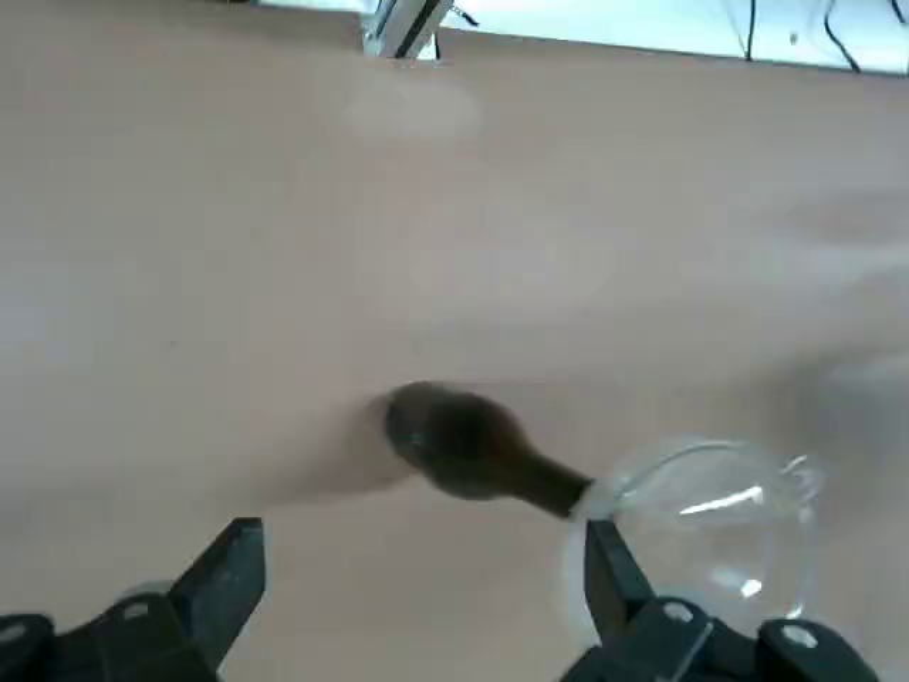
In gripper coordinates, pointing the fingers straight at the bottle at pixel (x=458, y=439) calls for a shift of 5 mm to the right and 51 mm down.
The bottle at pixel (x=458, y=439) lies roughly 261 mm from the fingertips.
